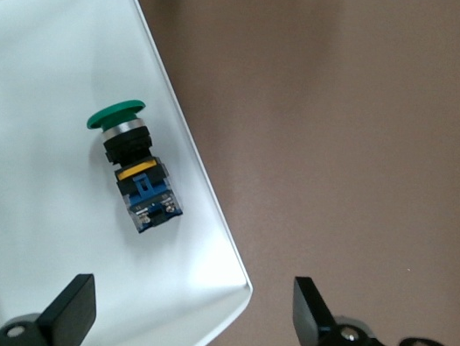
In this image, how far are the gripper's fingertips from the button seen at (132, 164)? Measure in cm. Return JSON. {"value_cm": 8.3}
